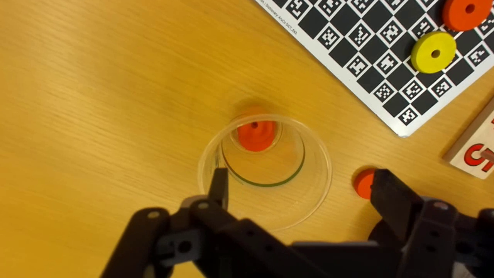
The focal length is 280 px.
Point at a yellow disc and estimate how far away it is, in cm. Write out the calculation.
Pixel: (434, 48)
Endpoints: (411, 52), (454, 52)
Apparent size = 454 - 411 = 43 px
Physical size ~ 3.7 cm
Distance from the camera = focal length * physical size / apparent size = 280 * 3.7 / 43 = 24.1 cm
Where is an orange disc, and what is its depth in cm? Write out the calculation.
Pixel: (256, 132)
Endpoints: (238, 138), (274, 135)
Apparent size = sqrt((274 - 238)**2 + (138 - 135)**2) = 36 px
Physical size ~ 3.6 cm
Distance from the camera = focal length * physical size / apparent size = 280 * 3.6 / 36 = 28.0 cm
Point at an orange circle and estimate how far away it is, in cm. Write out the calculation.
Pixel: (364, 180)
Endpoints: (360, 196), (365, 169)
Apparent size = sqrt((365 - 360)**2 + (196 - 169)**2) = 27 px
Physical size ~ 3.2 cm
Distance from the camera = focal length * physical size / apparent size = 280 * 3.2 / 27 = 33.2 cm
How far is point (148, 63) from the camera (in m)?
0.269
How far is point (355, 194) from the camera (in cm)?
33.6
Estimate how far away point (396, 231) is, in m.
0.136
